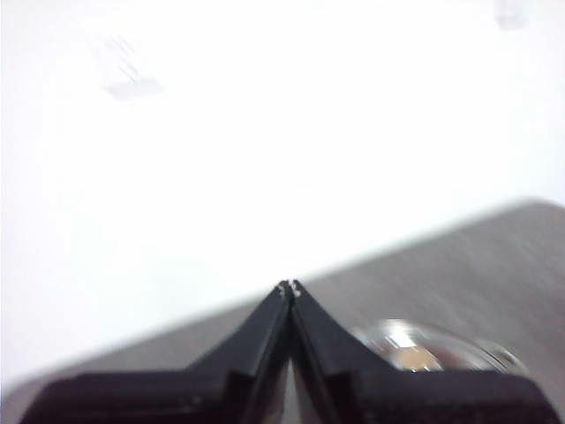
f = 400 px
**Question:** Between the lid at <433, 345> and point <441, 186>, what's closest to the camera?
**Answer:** It's the lid at <433, 345>.

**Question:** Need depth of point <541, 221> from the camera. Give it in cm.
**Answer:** Estimated at 99.9 cm.

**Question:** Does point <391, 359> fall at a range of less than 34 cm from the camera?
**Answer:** no

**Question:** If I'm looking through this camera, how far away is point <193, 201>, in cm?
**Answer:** It's roughly 77.1 cm from the lens.

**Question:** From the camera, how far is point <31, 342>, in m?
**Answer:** Maybe 0.760 m.

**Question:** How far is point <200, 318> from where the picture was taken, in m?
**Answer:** It's about 0.883 m away.

